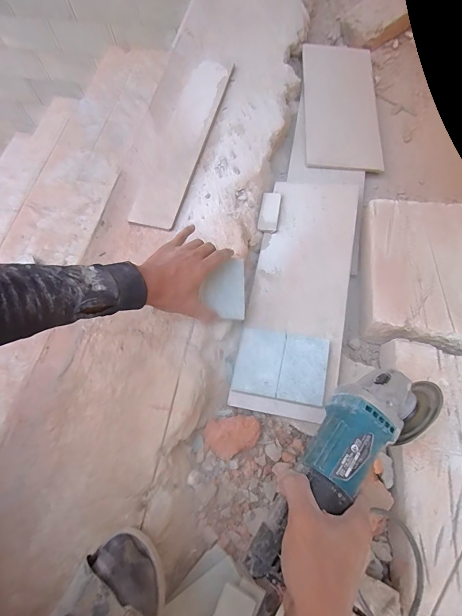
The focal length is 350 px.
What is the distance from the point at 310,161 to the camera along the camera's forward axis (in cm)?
69.0

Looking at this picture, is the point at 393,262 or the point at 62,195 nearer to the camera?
the point at 393,262

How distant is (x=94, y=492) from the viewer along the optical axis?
0.451 m

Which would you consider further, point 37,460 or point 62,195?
point 62,195

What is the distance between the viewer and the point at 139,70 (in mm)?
1008

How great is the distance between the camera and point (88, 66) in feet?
3.779

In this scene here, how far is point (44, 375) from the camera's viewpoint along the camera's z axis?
0.507 metres

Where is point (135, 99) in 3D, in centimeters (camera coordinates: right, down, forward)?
(-26.8, -58.5, 97.6)

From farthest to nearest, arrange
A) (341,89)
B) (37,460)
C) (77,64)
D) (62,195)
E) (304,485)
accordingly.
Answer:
1. (77,64)
2. (62,195)
3. (341,89)
4. (37,460)
5. (304,485)

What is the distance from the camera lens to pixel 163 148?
66.3 centimetres

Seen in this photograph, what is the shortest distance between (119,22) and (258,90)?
2.084 feet

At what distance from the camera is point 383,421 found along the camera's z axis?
348 mm

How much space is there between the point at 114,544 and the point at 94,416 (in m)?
0.159

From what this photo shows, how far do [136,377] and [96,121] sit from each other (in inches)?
30.70

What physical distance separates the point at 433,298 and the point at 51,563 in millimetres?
629

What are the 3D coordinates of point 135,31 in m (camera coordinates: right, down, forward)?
(-0.289, -0.837, 1.051)

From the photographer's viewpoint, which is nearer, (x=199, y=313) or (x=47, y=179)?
(x=199, y=313)

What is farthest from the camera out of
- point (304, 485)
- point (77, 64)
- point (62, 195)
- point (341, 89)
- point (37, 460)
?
point (77, 64)

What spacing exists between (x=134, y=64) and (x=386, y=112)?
2.428 ft

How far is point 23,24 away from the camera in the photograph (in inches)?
41.59

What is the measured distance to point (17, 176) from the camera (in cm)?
116.8

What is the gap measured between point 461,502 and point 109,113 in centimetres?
112.1

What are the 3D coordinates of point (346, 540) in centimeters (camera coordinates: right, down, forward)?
(9.4, 18.8, 28.1)
